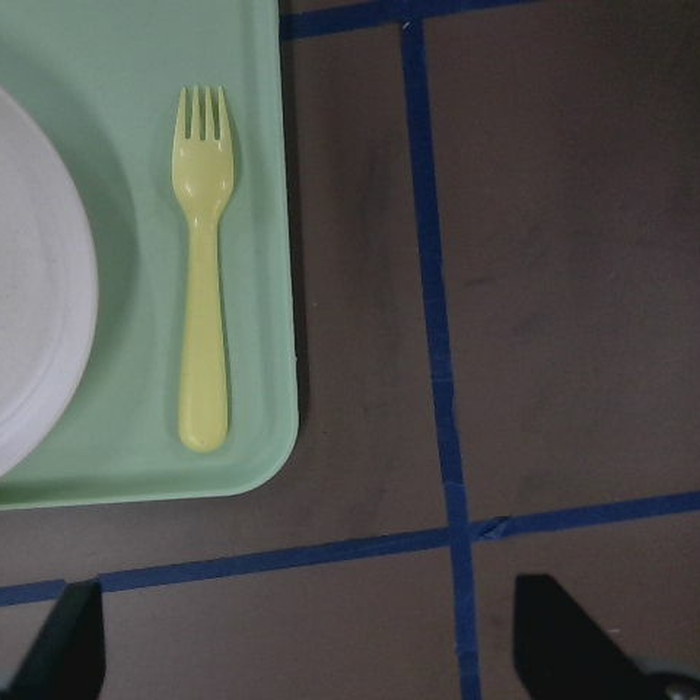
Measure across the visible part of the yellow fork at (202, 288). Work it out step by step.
True span: about 15.8 cm
Opposite edges: (202, 88), (202, 451)
Span in the image = 451 - 88 = 363 px
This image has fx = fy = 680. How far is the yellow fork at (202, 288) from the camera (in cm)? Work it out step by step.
Distance from the camera = focal length * true span / span in the image = 680 * 15.8 / 363 = 29.6 cm
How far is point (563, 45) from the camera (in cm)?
28.5
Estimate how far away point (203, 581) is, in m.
0.33
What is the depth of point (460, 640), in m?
0.34
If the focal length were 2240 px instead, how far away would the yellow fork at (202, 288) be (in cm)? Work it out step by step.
Distance from the camera = focal length * true span / span in the image = 2240 * 15.8 / 363 = 97.5 cm
